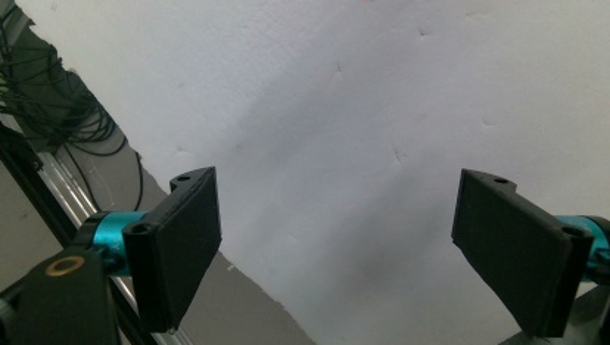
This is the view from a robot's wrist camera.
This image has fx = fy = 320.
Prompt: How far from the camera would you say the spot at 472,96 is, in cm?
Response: 13.0 cm, roughly.

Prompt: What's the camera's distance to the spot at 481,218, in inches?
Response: Roughly 3.5 in.

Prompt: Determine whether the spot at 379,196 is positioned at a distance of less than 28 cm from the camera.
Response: yes

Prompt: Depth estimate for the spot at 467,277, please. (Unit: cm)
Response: Maybe 14.2 cm.

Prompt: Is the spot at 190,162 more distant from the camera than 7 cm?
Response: yes

